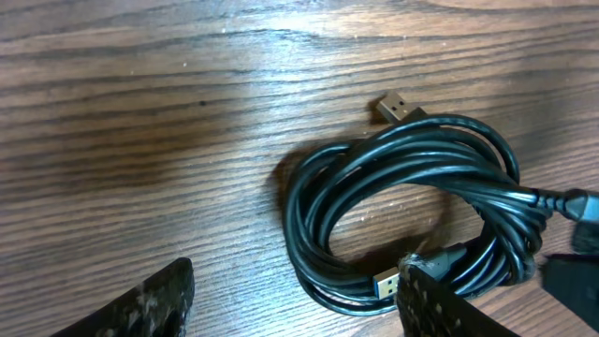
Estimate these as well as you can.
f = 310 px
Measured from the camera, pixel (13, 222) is one hundred twelve millimetres away.
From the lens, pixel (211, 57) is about one hundred seventeen millimetres away.
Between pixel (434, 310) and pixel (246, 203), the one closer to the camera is pixel (434, 310).
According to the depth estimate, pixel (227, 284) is one hundred forty-two millimetres from the camera.
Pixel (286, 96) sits one hundred twenty-eight millimetres from the camera.
